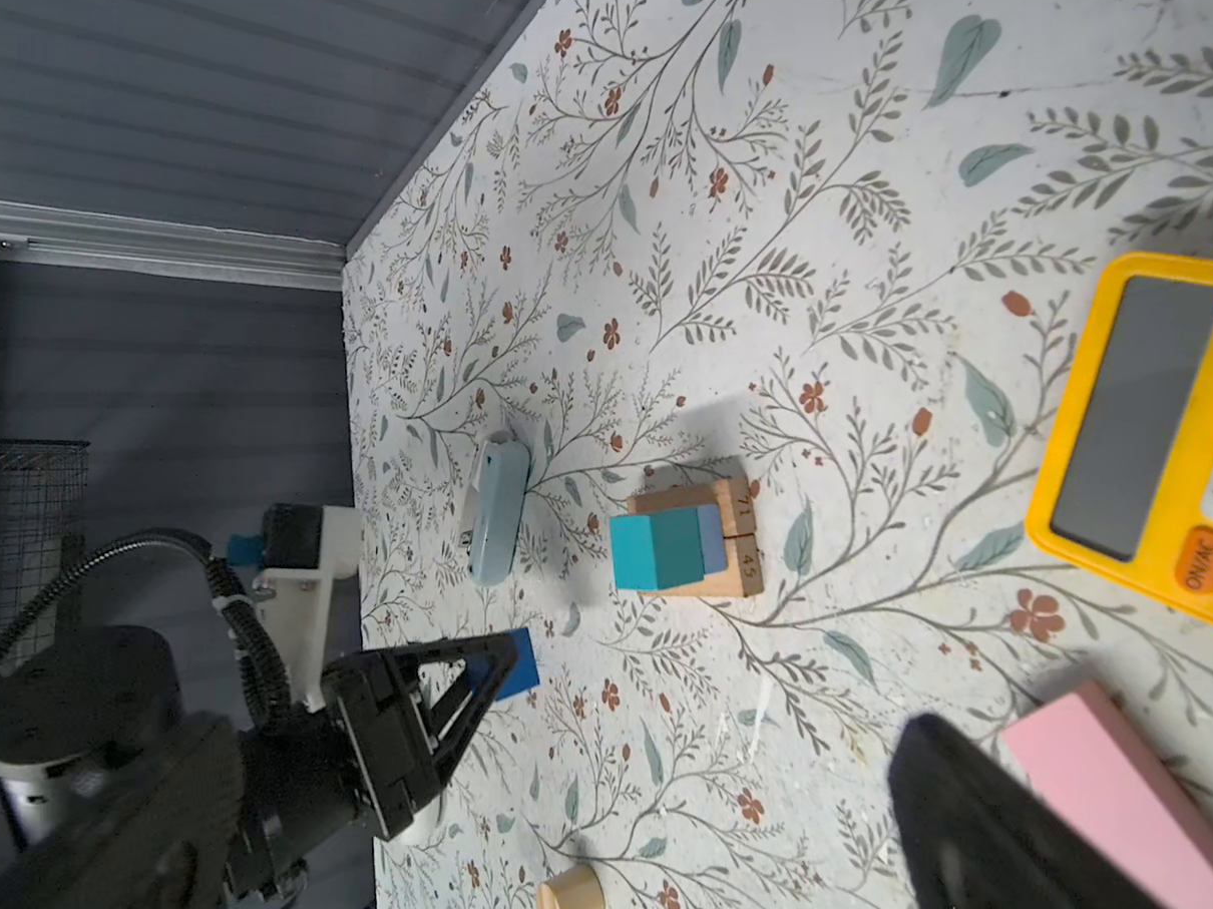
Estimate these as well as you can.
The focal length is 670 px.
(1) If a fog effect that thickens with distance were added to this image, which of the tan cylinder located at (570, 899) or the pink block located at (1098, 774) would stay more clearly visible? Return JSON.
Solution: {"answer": "the pink block"}
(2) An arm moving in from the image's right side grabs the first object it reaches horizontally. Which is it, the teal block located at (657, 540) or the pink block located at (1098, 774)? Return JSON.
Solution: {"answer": "the pink block"}
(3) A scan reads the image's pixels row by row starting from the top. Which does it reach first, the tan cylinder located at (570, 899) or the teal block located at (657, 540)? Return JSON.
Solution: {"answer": "the teal block"}
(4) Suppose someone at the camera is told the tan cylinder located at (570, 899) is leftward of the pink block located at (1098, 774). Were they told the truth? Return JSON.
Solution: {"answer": "yes"}
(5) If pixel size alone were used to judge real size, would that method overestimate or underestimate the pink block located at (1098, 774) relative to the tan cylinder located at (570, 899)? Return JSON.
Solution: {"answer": "overestimate"}
